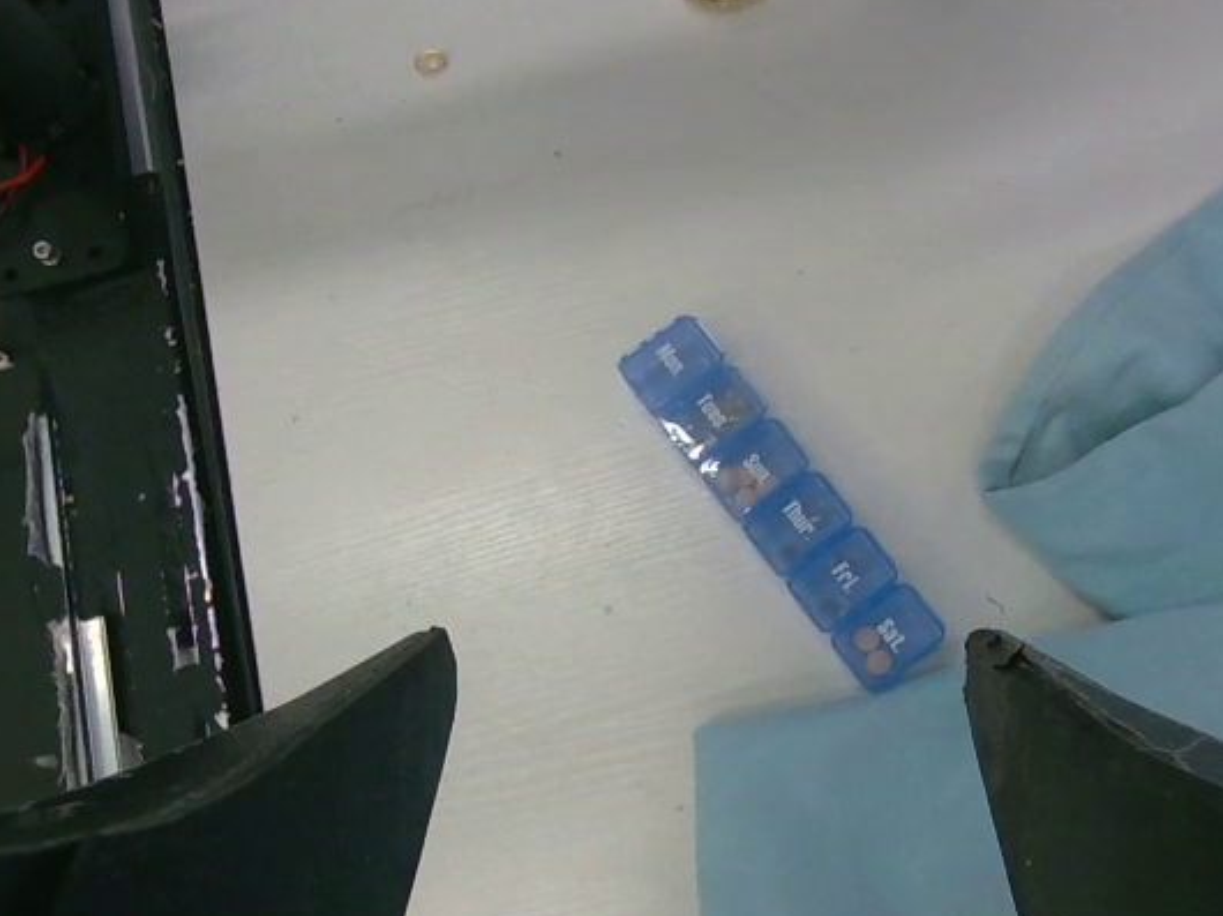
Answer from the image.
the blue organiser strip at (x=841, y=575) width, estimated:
38 mm.
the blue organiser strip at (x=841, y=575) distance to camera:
350 mm.
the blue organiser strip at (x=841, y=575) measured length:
169 mm.
